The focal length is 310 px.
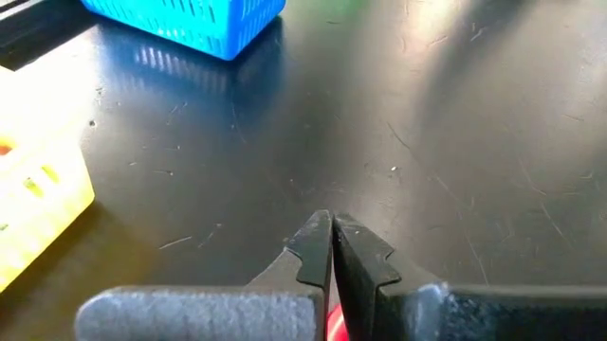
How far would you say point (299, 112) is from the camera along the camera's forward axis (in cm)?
19.6

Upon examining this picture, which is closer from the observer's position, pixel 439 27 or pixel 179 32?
pixel 179 32

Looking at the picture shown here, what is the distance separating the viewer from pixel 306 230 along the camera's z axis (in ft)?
0.281

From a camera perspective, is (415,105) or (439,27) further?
(439,27)

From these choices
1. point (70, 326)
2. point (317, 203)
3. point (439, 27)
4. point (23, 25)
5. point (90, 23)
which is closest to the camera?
point (70, 326)

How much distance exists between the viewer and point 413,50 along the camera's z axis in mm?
253

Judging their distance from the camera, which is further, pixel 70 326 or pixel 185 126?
pixel 185 126

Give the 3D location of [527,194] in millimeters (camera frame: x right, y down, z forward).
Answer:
(130, 13, 179)

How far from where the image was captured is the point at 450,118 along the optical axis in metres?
0.209

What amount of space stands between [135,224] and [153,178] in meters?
0.026

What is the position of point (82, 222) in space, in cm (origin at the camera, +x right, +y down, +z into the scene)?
(-10.2, 2.3, 13.9)

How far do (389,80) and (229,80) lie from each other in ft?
0.376

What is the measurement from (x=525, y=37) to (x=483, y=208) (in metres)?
0.221

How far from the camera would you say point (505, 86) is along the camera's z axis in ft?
0.784

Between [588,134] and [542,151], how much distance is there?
48mm

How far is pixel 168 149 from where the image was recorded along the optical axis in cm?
16.8

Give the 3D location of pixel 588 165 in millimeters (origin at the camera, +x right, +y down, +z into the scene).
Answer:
(185, -5, 198)

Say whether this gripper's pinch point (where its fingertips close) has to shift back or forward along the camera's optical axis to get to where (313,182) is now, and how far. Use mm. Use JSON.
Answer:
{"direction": "forward", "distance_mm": 57}

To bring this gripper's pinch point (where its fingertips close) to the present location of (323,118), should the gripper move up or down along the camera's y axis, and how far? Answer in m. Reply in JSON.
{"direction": "up", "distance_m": 0.053}

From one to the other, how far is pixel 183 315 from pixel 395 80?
0.740ft

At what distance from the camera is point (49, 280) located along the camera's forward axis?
0.406 ft

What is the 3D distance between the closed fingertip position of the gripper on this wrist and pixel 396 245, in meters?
0.056

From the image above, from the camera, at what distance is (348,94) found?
0.212m

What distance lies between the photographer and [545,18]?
0.315 metres

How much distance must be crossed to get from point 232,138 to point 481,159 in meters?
0.153

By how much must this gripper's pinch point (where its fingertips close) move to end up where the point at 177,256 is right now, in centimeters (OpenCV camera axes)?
(-6.7, 1.8, 2.6)

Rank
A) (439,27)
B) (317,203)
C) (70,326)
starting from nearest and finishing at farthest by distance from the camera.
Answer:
(70,326) → (317,203) → (439,27)
